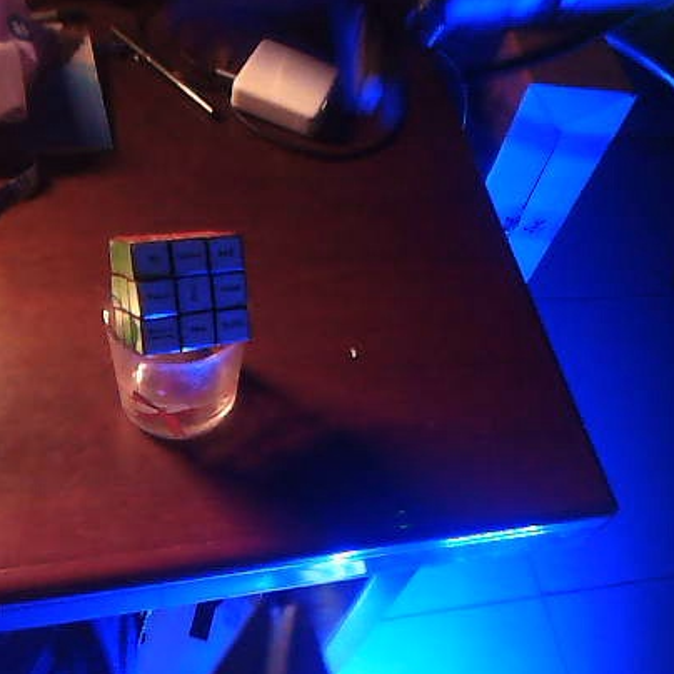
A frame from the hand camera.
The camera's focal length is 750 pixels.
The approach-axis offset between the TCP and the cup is 296 mm.
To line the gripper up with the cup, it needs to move 95 mm left.
